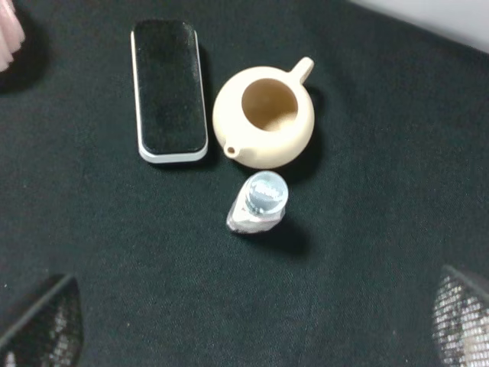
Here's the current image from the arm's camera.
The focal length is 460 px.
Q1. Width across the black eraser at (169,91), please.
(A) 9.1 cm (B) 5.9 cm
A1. (B) 5.9 cm

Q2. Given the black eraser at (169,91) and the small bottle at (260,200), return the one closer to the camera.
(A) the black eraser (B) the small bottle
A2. (B) the small bottle

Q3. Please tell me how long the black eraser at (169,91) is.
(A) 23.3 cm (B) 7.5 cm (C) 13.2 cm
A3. (C) 13.2 cm

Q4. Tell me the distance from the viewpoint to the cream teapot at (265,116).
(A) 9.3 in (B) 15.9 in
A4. (B) 15.9 in

